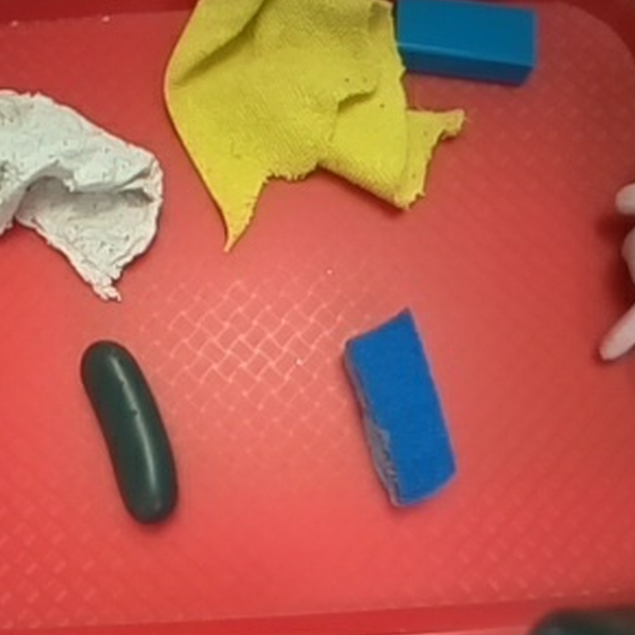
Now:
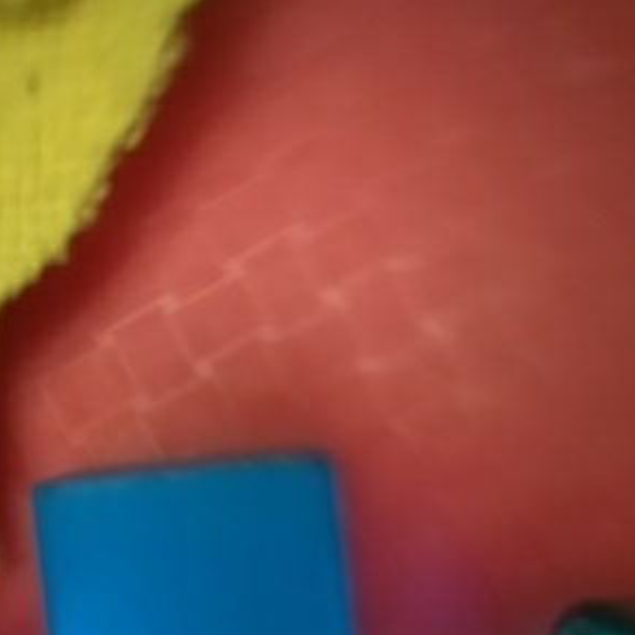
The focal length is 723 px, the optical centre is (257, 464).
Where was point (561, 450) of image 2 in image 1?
[515, 205]
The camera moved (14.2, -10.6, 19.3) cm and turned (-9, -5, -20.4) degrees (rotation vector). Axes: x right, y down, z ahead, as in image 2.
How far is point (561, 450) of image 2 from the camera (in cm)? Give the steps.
In image 1: (515, 205)
Lens distortion: small
Without the rotation = (515, 205) rotated by (9, 5, 20.4) degrees = (711, 190)
Shift in y = 190 − 450 = -260 px
Pixels from centre = 190 − 464 = -274 px
Depth = (focal length × move down − pixels from centre × move ahead) / shift = (723 × (-10.6) − (-274) × 19.3) / (-260) = (-7663.8 − (-5288.2)) / (-260) = -2375.6 / (-260) = 9.1 cm
